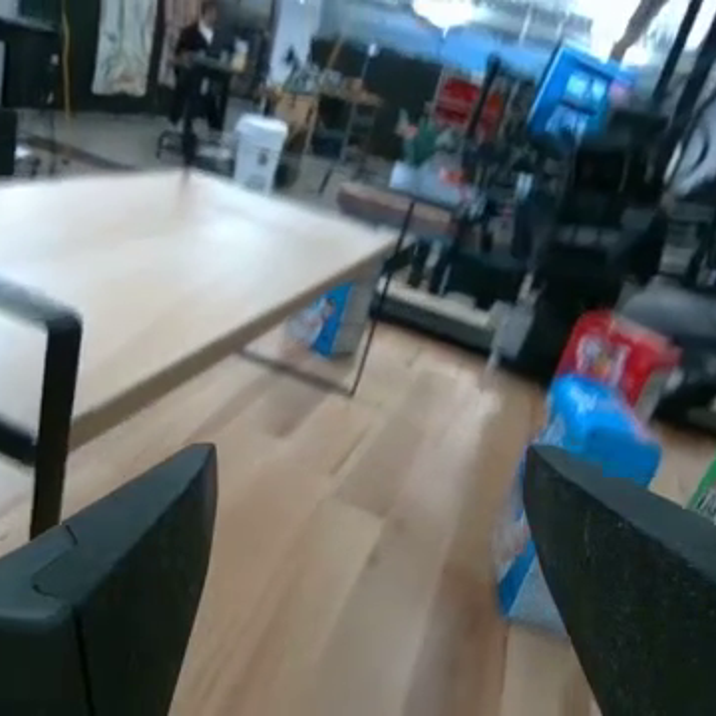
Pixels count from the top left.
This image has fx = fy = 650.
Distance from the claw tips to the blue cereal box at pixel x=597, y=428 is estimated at 9.6 inches.
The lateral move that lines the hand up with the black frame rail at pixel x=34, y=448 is 3.2 inches to the left.
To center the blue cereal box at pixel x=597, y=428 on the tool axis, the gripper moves 5.0 inches to the right and 3.3 inches down.
